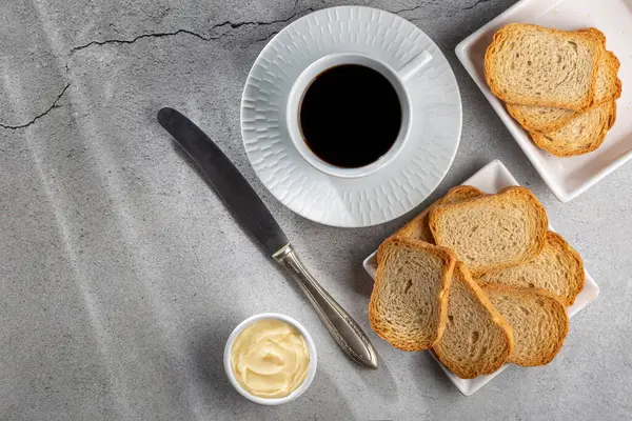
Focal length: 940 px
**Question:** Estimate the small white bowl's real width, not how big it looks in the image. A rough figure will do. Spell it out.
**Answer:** six centimetres

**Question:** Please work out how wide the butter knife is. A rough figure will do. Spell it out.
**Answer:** two centimetres

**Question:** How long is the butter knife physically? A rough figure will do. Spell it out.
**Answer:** twenty-three centimetres

